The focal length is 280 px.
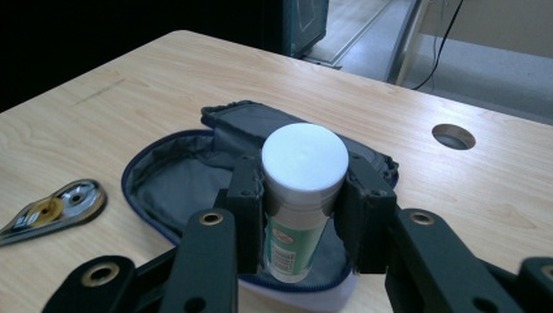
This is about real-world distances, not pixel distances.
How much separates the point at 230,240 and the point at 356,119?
345mm

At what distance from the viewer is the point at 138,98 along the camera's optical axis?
0.42m

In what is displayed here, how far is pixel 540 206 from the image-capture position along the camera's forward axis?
27.7 cm

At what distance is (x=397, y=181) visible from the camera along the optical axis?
27.4 centimetres

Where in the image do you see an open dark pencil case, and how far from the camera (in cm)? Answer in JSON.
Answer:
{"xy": [189, 176], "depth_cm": 29.6}

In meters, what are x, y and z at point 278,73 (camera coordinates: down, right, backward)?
(-0.135, 0.004, -0.465)

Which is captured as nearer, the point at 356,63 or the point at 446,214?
the point at 446,214

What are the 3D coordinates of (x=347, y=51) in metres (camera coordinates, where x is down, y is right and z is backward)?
(-0.674, 0.461, -1.820)

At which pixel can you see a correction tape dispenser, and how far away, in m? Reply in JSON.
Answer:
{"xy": [56, 204], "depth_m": 0.270}

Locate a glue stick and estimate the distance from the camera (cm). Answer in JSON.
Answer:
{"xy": [303, 157], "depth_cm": 8.4}

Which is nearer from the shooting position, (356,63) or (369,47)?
(356,63)

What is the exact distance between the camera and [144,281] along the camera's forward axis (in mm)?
62

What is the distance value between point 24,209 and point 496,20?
154.5 cm

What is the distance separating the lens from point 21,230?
9.90 inches

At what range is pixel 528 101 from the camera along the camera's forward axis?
1.42 m

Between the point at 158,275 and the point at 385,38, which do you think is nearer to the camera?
the point at 158,275

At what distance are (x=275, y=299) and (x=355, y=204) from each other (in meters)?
0.18

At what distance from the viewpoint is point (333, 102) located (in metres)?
0.41

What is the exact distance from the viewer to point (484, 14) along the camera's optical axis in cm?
114.7

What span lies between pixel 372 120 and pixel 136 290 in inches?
14.23
